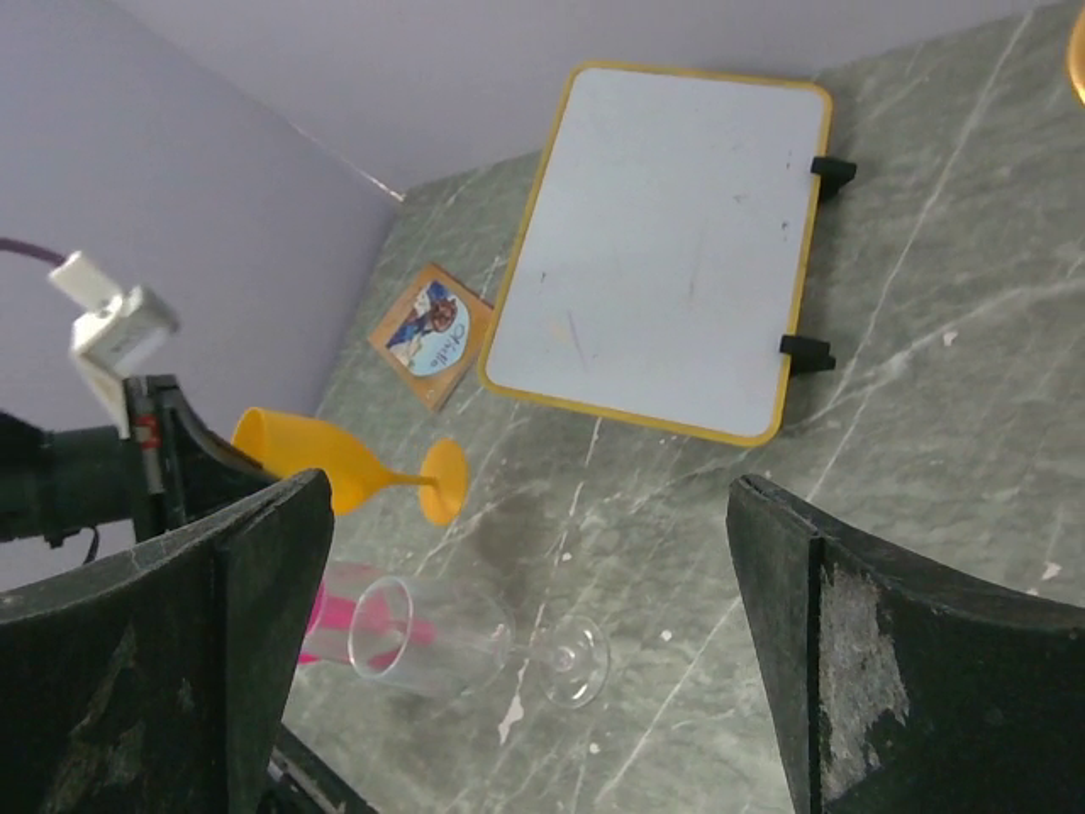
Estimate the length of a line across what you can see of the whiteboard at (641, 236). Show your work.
Real size ≈ 20.9 cm
Edge pixels: (526, 213), (803, 270)
Size in the image = √((803 − 526)² + (270 − 213)²) = 283 px
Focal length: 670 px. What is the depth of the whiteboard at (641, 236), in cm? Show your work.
Distance from the camera = focal length × real size ÷ size in the image = 670 × 20.9 ÷ 283 = 49.5 cm
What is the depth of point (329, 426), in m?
0.495
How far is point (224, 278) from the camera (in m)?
0.858
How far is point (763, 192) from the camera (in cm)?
49.3
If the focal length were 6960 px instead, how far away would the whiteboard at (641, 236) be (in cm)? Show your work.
Distance from the camera = focal length × real size ÷ size in the image = 6960 × 20.9 ÷ 283 = 514.0 cm
